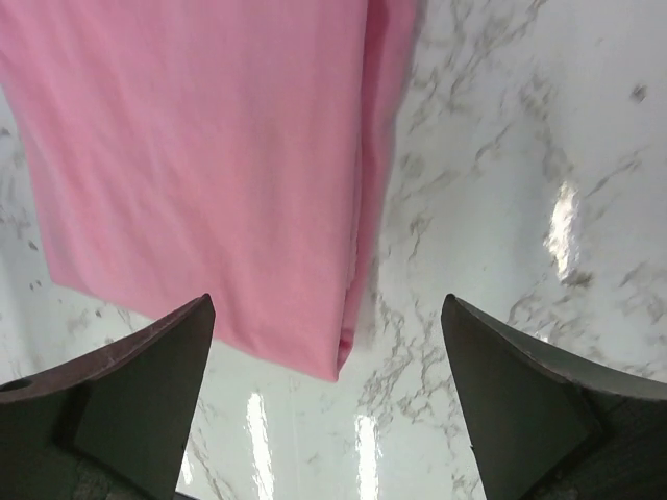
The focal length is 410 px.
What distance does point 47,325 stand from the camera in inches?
14.24

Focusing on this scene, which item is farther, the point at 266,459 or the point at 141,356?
the point at 266,459

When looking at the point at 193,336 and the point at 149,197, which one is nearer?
the point at 193,336

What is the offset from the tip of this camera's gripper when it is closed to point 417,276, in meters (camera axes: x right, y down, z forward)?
(0.048, -0.007, 0.072)

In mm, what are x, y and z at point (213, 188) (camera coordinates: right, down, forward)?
(-67, -36, 232)

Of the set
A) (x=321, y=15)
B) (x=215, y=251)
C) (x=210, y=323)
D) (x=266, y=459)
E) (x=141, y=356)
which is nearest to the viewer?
(x=141, y=356)

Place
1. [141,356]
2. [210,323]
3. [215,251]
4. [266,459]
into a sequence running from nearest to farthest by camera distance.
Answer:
[141,356], [210,323], [215,251], [266,459]

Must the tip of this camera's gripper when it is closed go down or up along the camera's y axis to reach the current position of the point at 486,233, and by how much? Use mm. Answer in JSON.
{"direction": "up", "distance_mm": 29}

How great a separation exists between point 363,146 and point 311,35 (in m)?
0.06

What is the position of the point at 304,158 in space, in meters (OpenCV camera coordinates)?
(-0.013, -0.046, 0.206)

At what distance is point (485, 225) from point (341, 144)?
8.1 cm

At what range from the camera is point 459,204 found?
203 millimetres

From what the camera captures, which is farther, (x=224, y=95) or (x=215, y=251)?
(x=215, y=251)

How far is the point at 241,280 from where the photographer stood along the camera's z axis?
241 millimetres

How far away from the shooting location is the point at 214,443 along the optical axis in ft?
1.05

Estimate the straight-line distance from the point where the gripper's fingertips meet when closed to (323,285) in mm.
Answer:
70

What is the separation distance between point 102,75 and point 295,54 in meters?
0.12

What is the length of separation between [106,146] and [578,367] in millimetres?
264

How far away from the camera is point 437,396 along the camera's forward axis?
9.28 inches

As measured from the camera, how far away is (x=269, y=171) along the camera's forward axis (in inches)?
8.51

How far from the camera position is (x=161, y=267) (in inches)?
10.34

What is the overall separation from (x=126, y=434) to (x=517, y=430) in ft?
0.28

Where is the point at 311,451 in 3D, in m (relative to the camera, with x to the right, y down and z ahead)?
(-0.014, 0.140, 0.283)

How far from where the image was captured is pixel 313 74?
194 mm

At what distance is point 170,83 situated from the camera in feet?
0.73

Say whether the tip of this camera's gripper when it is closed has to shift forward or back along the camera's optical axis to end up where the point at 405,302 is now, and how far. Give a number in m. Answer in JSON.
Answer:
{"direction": "forward", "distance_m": 0.079}

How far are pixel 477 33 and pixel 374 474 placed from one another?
263mm
